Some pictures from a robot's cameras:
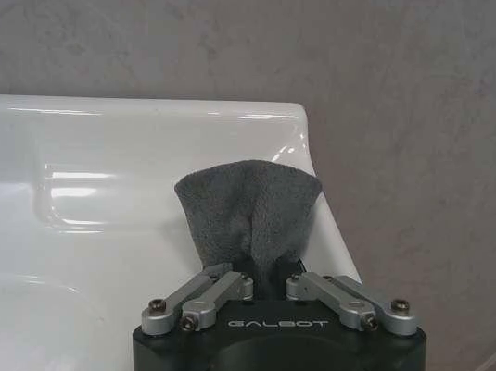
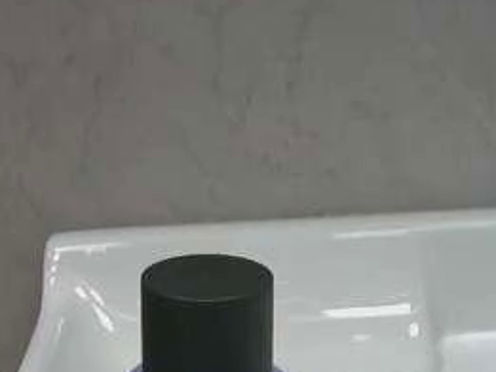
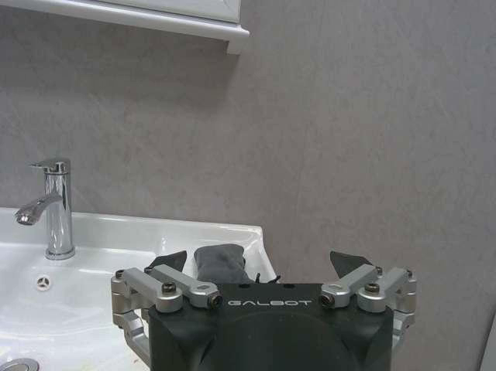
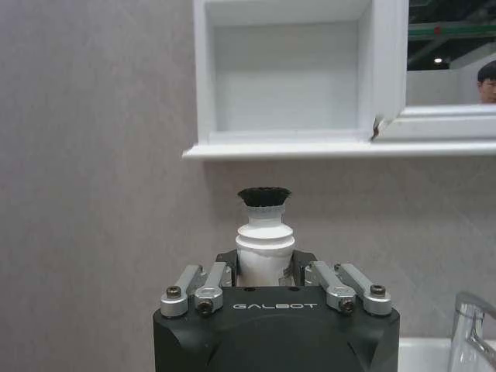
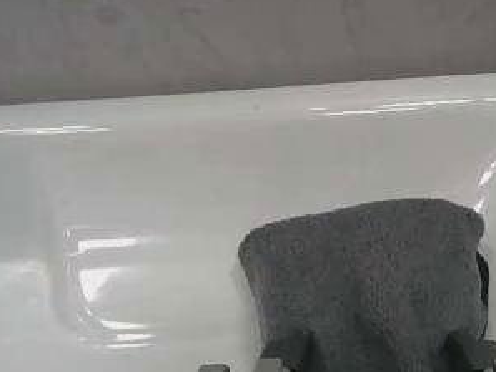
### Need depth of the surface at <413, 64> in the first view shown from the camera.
32.4 cm

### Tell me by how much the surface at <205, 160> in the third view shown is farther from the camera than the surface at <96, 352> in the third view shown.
15.9 cm

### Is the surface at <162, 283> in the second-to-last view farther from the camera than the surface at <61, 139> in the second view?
yes

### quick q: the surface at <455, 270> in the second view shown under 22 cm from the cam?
no

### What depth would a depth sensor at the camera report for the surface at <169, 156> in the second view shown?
43.3 cm

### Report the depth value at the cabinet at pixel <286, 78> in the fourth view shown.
55.4 cm

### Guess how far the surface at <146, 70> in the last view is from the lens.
29.9 cm

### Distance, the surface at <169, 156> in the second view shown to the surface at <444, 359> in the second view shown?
19.0 cm

